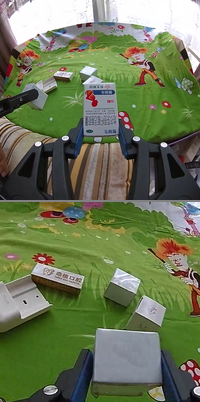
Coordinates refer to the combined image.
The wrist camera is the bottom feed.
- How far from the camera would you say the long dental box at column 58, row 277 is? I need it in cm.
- 26.8 cm.
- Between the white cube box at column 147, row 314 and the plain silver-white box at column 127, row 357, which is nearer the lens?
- The plain silver-white box.
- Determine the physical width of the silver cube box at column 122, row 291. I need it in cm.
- 4.3 cm.
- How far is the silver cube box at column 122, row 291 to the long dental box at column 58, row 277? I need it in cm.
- 9.7 cm.
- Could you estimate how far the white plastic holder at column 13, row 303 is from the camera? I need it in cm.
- 20.1 cm.
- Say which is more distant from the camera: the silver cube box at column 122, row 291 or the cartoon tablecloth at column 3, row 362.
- The silver cube box.
